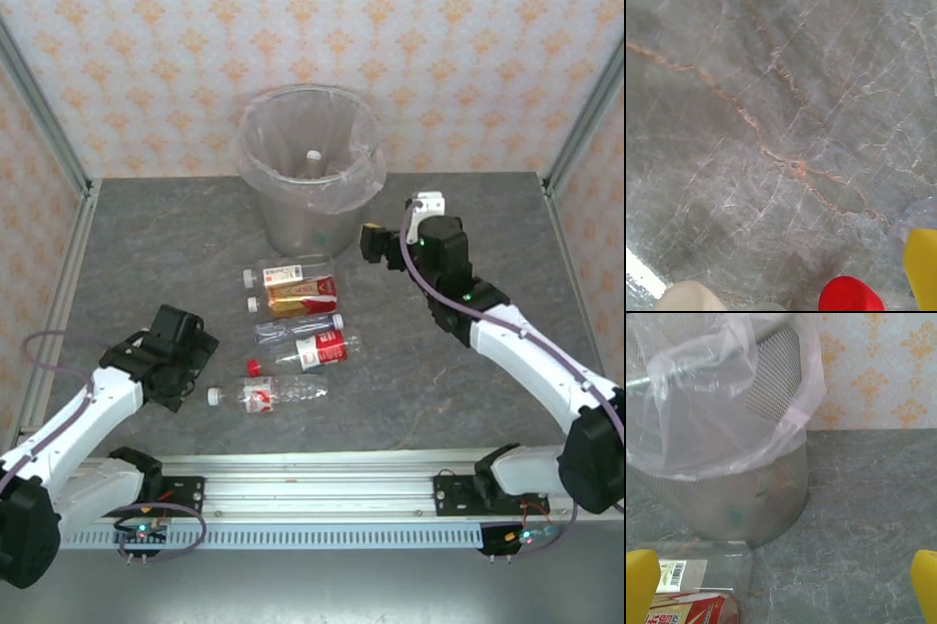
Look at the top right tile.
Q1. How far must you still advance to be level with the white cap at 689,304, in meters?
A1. Around 0.010 meters

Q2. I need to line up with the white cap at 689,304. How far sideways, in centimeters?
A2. Left by 2.3 centimeters

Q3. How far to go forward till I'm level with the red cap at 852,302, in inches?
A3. Around 1.5 inches

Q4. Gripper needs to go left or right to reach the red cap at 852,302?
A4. Right

